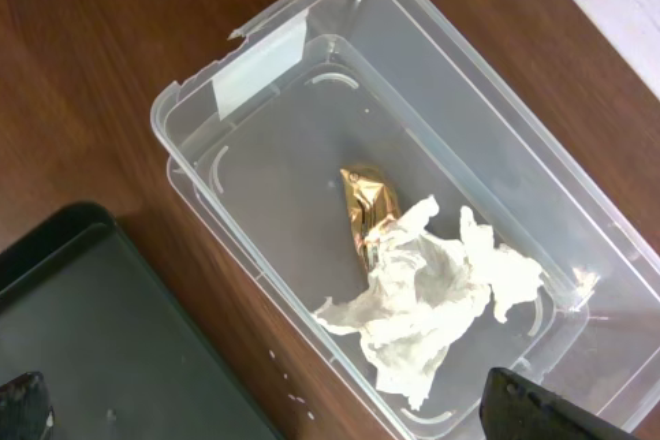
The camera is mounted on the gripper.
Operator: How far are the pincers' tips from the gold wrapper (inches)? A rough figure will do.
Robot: About 10 inches
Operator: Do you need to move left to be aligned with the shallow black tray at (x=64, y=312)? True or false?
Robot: True
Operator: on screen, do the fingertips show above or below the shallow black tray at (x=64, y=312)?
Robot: Below
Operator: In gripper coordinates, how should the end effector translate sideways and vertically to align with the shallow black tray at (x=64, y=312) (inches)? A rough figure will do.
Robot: 6 inches to the left; 5 inches down
